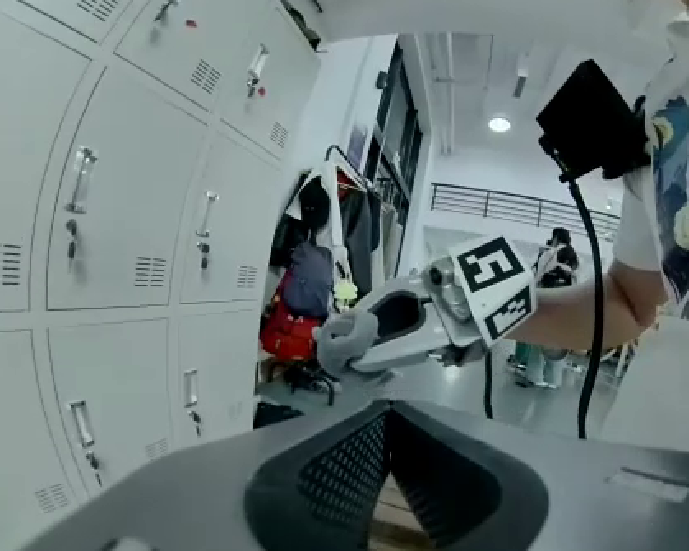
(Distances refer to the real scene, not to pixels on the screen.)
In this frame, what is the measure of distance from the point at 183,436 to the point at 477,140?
5.879 meters

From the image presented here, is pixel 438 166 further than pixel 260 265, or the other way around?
pixel 438 166

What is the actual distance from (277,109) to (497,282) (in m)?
0.764

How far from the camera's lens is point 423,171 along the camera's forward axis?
436.5 cm

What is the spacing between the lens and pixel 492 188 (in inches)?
165.29

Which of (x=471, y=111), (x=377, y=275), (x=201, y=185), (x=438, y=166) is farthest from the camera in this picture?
(x=438, y=166)

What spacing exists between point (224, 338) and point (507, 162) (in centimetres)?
548.3

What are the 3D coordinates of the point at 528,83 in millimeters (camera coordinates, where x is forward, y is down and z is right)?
(2739, -3192, 2798)

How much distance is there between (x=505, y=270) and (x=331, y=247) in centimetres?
108.2

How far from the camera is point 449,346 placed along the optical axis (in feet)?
0.737

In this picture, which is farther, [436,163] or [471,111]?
[436,163]

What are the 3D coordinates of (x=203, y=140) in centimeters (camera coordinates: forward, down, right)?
(50.3, -30.1, -32.6)

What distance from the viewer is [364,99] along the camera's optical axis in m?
1.852

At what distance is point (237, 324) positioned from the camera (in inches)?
27.43

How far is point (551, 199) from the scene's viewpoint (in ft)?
11.869

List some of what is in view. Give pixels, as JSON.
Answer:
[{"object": "lockers", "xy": [45, 227]}]

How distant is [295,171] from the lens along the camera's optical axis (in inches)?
54.27

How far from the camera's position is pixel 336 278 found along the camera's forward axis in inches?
48.53
